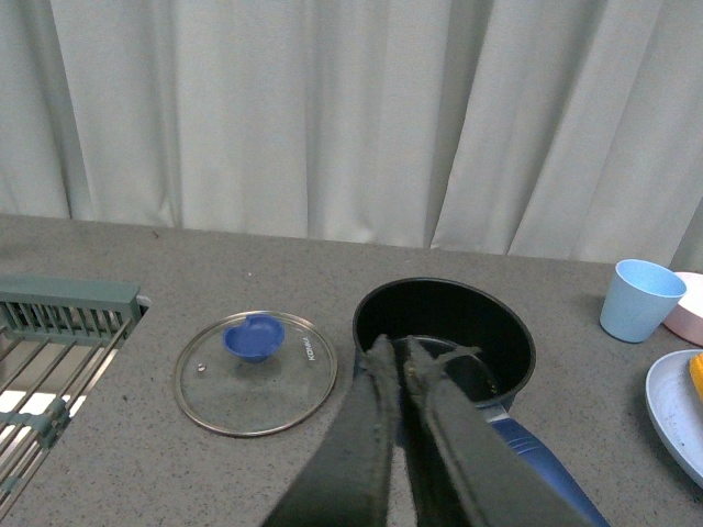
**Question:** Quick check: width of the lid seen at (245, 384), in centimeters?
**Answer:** 17.0 cm

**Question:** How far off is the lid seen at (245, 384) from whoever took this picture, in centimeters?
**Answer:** 45.8 cm

